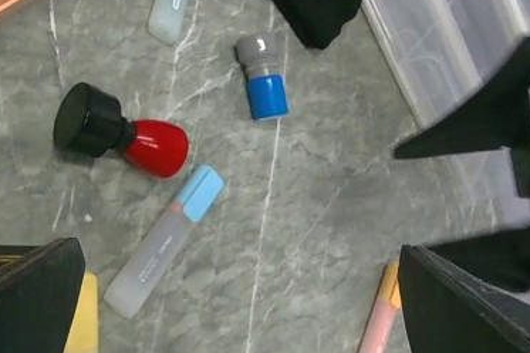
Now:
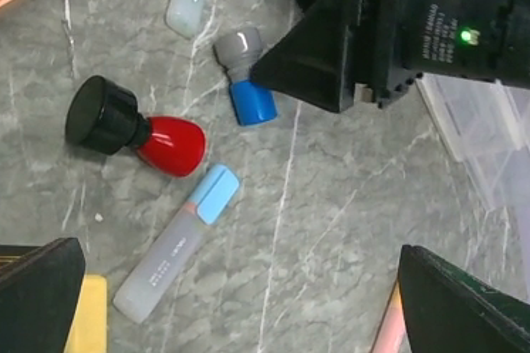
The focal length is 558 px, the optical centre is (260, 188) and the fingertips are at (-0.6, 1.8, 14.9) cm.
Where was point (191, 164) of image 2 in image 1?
[175, 165]
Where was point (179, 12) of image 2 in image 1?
[161, 20]
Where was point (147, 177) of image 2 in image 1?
[134, 179]
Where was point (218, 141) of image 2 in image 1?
[202, 143]
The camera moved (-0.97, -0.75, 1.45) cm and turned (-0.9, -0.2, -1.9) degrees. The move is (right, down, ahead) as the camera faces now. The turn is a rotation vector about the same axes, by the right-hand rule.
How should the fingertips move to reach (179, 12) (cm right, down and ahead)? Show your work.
In image 1: (161, 20)
Lens distortion: small
With the camera's turn undone = (161, 20) rotated by (0.9, 0.2, 1.9) degrees = (168, 7)
Disparity in x = 168 - 179 = -11 px
Pixels from centre = 168 - 260 = -92 px
Depth = (focal length · move right - pixels from centre · move ahead) / disparity = (558 · (-0.97) - (-92) · 1.45) / (-11) = (-541.26 - (-133.4)) / (-11) = -407.86 / (-11) = 37.1 cm
Right of the camera = (x - centre x) · depth / focal length = (179 - 260) · 37.1 / 558 = -5.4 cm
Down from the camera = (y - centre y) · depth / focal length = (12 - 188) · 37.1 / 558 = -11.7 cm
Offset = (right, down, depth) - fingertips = (-5.4, -11.7, 37.1) - (-0.6, 1.8, 14.9) = (-4.8, -13.5, 22.2) cm
Is that point where the fingertips would close? no
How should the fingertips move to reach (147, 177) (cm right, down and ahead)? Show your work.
In image 1: (134, 179)
Lens distortion: small
With the camera's turn undone = (134, 179) rotated by (0.9, 0.2, 1.9) degrees = (137, 166)
Disparity in y = 166 - 177 = -11 px
Pixels from centre = 166 - 188 = -22 px
Depth = (focal length · move down - pixels from centre · move ahead) / disparity = (558 · (-0.75) - (-22) · 1.45) / (-11) = (-418.5 - (-31.9)) / (-11) = -386.6 / (-11) = 35.1 cm
Right of the camera = (x - centre x) · depth / focal length = (147 - 260) · 35.1 / 558 = -7.1 cm
Down from the camera = (y - centre y) · depth / focal length = (177 - 188) · 35.1 / 558 = -0.7 cm
Offset = (right, down, depth) - fingertips = (-7.1, -0.7, 35.1) - (-0.6, 1.8, 14.9) = (-6.5, -2.5, 20.2) cm
Is that point where the fingertips would close? no
